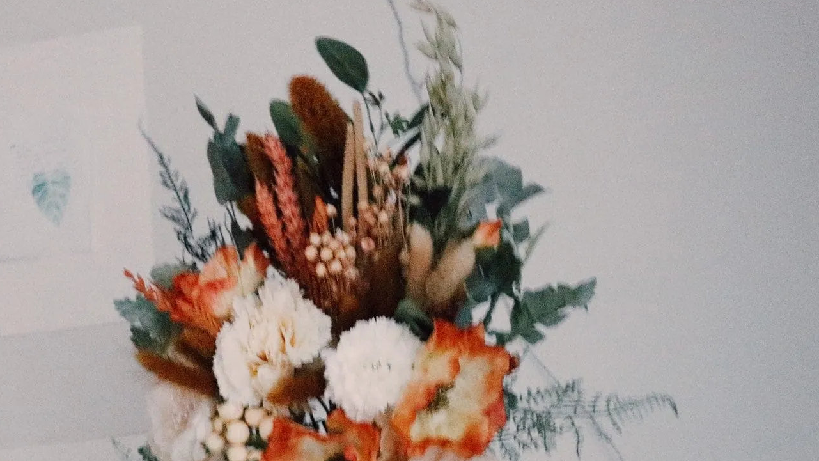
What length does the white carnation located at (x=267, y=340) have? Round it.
Around 3 inches long.
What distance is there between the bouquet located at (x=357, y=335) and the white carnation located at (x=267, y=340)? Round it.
I'd say 2 inches.
